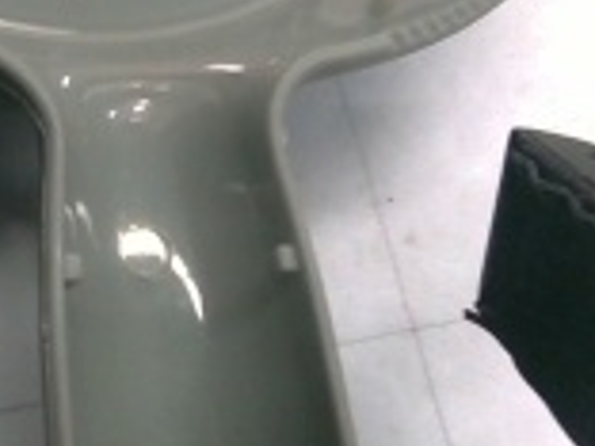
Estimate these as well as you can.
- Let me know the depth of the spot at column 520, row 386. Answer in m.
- ~0.13 m.
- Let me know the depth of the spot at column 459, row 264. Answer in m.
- ~0.13 m.
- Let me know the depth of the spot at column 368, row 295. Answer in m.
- ~0.13 m.
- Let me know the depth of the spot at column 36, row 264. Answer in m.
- ~0.11 m.
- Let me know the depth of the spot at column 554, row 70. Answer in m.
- ~0.16 m.
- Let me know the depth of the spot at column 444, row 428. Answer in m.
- ~0.12 m.
